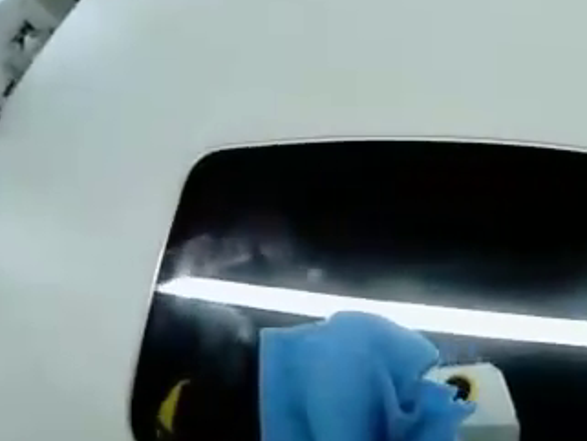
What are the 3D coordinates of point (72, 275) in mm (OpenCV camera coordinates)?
(-152, 32, 231)

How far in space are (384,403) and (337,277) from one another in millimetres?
59

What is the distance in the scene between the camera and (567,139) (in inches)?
5.45

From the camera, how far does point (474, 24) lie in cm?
18.7

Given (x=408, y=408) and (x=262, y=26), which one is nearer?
(x=408, y=408)

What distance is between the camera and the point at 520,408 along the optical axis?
0.333ft

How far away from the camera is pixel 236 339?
15.6 cm

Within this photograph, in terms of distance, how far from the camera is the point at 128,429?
16.0 centimetres

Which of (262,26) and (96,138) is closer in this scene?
(262,26)

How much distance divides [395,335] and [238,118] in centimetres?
15.9

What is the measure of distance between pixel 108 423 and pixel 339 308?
5.67 inches

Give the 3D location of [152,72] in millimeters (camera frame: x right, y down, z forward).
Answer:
(-120, -128, 296)

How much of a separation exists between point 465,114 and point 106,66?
355mm

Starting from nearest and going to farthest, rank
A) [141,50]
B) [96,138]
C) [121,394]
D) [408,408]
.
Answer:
[408,408] < [121,394] < [96,138] < [141,50]

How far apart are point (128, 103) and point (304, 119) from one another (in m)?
0.174

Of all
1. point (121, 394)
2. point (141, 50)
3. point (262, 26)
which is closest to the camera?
point (121, 394)

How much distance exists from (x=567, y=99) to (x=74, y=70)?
1.647 feet

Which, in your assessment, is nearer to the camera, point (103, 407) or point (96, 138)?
point (103, 407)

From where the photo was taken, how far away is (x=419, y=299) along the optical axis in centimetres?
13.3

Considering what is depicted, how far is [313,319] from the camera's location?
0.478 ft

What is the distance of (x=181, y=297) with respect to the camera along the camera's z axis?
17.7cm

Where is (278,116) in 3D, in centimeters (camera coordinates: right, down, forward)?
(-0.9, -5.8, 20.8)

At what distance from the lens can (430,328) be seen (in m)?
0.126
